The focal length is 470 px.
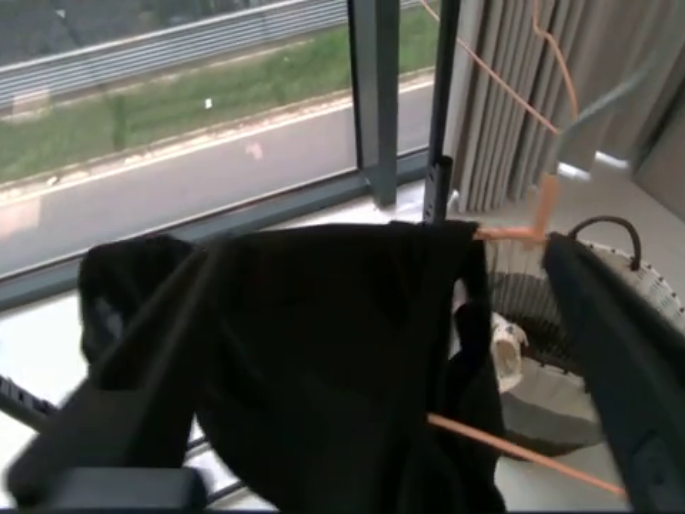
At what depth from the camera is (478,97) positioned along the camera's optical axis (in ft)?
4.100

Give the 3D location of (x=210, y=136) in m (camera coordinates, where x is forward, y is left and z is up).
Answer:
(1.312, 0.375, 0.341)

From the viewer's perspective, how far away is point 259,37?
3.768 feet

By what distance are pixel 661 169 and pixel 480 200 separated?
26.50 inches

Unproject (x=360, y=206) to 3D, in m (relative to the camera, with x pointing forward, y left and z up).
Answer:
(1.535, -0.057, 0.166)

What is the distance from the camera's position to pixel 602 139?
1567 mm

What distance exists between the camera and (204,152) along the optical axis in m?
1.346

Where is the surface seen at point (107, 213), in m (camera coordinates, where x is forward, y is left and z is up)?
(1.387, 0.706, 0.130)

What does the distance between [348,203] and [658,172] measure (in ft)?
3.575

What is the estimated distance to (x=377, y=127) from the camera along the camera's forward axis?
138.3cm

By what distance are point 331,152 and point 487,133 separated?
48.6cm

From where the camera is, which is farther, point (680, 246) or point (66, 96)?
point (680, 246)

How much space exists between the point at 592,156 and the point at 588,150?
0.032 metres

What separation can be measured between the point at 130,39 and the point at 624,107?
146.2cm

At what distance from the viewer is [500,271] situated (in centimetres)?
104.5

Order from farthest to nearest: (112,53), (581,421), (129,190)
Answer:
(129,190), (112,53), (581,421)

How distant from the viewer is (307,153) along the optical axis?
147.7 centimetres

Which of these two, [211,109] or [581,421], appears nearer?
[581,421]

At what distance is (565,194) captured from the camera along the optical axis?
1556 mm

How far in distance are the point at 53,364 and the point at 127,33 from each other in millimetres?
876

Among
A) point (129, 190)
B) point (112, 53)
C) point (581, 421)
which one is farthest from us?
point (129, 190)

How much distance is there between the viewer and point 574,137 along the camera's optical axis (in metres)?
1.361

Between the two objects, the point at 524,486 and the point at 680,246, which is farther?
the point at 680,246
